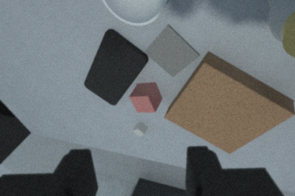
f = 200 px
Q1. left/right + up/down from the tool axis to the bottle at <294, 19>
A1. About 90 mm right and 67 mm up.

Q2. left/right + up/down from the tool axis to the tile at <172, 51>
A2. About 30 mm right and 20 mm up.

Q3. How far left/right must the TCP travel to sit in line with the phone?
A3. Roughly 60 mm left.

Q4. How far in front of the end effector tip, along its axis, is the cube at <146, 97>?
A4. 212 mm.

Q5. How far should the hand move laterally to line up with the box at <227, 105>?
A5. For the box at <227, 105>: 106 mm right.

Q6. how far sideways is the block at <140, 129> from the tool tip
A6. It comes to 25 mm left.

